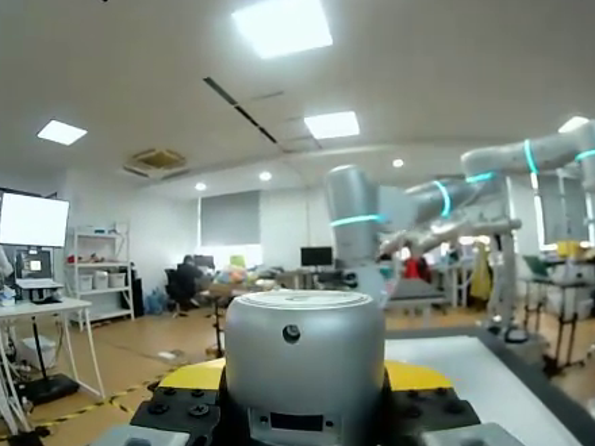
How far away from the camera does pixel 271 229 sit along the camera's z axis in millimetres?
5287

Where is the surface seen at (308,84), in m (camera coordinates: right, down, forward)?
(0.100, -1.364, 2.583)

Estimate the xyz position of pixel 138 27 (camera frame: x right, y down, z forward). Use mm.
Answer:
(-1172, -1444, 1491)

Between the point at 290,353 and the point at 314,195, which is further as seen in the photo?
the point at 314,195

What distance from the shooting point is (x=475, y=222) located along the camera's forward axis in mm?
1761

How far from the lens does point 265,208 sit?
5.373 m

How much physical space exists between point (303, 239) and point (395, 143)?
7.567ft

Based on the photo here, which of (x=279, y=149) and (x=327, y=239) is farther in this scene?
(x=327, y=239)

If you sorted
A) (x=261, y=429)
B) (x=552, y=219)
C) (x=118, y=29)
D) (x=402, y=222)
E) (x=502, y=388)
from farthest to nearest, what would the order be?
(x=552, y=219) → (x=118, y=29) → (x=402, y=222) → (x=502, y=388) → (x=261, y=429)

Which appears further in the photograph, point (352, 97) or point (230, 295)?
point (352, 97)

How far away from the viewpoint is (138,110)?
2.624 meters

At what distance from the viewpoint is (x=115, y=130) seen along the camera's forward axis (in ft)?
9.586

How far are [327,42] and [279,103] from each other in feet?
3.727

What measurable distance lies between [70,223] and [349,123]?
450.5 centimetres

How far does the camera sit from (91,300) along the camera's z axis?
3.633 meters

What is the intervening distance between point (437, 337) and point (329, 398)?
0.794m

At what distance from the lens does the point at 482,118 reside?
293.5 centimetres

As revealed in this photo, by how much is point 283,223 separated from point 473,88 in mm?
3852

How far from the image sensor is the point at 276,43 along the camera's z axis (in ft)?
6.079

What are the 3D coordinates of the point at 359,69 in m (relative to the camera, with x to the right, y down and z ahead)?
(0.544, -1.416, 2.319)

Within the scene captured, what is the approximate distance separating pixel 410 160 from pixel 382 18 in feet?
9.868

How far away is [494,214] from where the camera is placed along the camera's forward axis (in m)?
1.974

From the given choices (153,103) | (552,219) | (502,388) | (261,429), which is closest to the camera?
(261,429)
